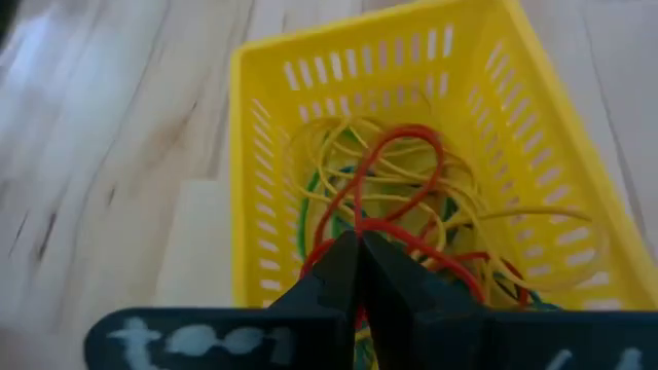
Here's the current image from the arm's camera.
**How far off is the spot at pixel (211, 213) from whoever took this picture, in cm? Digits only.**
17.8

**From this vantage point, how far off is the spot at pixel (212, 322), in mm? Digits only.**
35

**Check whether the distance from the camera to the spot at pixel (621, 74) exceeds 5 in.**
yes

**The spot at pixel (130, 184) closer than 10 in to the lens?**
yes

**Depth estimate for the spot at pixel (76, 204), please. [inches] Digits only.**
7.7

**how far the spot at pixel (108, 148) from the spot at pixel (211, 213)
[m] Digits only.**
0.091

